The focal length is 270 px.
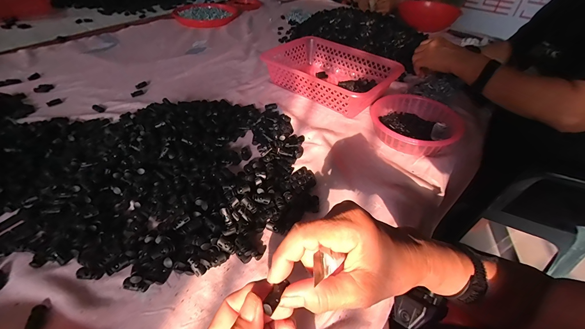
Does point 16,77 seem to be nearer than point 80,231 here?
No

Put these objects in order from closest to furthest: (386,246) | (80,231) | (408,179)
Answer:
(386,246)
(80,231)
(408,179)

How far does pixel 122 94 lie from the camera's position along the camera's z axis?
2.072ft

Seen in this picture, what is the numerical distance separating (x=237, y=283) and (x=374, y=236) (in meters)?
0.209

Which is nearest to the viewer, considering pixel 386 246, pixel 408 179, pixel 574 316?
pixel 386 246

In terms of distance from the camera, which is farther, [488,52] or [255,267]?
[488,52]

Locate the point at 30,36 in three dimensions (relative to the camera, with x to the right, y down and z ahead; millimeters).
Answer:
(-825, -404, 840)

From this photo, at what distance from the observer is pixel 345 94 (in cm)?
54.2

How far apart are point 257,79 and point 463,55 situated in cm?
48.9

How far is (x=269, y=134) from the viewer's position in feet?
1.721

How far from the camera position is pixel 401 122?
21.95 inches

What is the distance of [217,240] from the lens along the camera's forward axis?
35.1cm

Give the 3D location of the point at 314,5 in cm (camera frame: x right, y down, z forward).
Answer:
(9.9, -73.2, 122.6)

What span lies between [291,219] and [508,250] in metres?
0.963

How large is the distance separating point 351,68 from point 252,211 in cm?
50.1

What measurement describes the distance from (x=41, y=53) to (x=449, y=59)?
106.8 centimetres

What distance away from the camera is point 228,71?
29.07 inches

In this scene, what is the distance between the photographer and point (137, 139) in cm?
45.5

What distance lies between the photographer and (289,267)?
0.198 metres

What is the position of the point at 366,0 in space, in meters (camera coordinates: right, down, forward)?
(0.310, -0.688, 1.120)

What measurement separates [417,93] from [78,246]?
725mm

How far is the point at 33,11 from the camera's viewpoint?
96.5 centimetres
